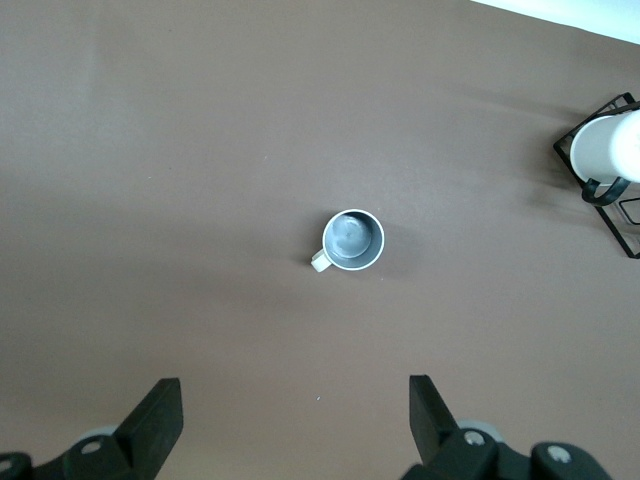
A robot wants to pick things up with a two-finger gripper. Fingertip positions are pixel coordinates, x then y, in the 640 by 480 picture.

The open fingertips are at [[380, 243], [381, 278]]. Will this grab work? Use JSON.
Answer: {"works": false, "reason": "finger_hits_object"}

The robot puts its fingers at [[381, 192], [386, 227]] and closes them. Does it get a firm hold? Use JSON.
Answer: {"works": false, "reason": "finger_hits_object"}

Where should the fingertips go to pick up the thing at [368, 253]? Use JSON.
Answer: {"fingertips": [[331, 210], [335, 269]]}

